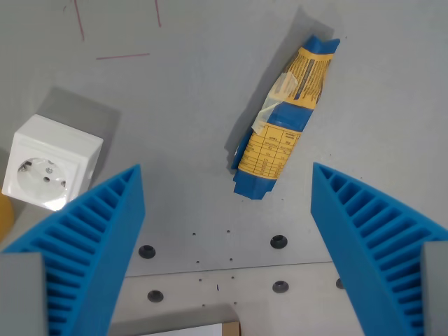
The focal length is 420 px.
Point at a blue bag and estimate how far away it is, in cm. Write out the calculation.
Location: (285, 117)
Opposite edges: (241, 195), (322, 40)
Span in pixels = √((322 - 241)² + (195 - 40)²) = 175 px
True span ≈ 14.7 cm
Distance = focal length × true span / span in pixels = 420 × 14.7 / 175 = 35.3 cm
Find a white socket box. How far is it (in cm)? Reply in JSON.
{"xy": [50, 162], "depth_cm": 36.6}
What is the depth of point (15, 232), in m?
0.44
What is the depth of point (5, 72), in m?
0.37
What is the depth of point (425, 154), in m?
0.41
